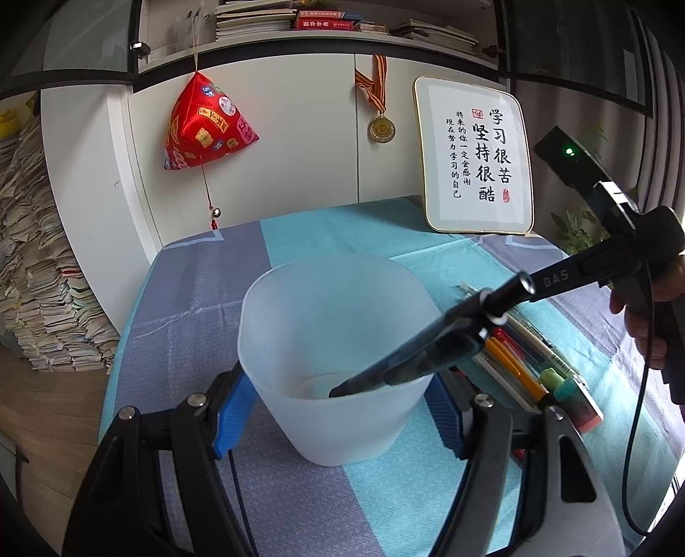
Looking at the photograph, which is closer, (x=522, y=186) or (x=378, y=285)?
(x=378, y=285)

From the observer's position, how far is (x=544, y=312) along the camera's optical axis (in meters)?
0.206

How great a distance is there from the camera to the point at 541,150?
11.7cm

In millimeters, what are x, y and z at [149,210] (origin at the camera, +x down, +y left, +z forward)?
(-161, 454, 474)

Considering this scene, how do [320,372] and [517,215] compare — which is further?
[517,215]

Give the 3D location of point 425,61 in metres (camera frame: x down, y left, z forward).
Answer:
(-0.553, -0.208, 0.471)

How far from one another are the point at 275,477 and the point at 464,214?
359 mm

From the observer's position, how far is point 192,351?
0.185 m

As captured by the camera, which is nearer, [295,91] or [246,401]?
[246,401]

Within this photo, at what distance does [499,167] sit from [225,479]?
45.8 cm

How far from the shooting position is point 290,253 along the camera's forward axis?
305 millimetres

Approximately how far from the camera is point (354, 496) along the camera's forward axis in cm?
10.4

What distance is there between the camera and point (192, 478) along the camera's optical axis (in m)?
0.041

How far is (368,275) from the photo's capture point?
0.117 metres

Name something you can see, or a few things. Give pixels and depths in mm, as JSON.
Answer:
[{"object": "medal", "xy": [382, 127], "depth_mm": 541}, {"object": "translucent white cup", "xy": [343, 326], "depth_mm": 132}, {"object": "red pouch", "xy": [206, 124], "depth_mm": 327}]

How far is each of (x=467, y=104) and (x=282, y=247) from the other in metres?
0.341

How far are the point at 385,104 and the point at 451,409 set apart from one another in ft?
2.070

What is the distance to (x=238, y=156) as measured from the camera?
0.487m
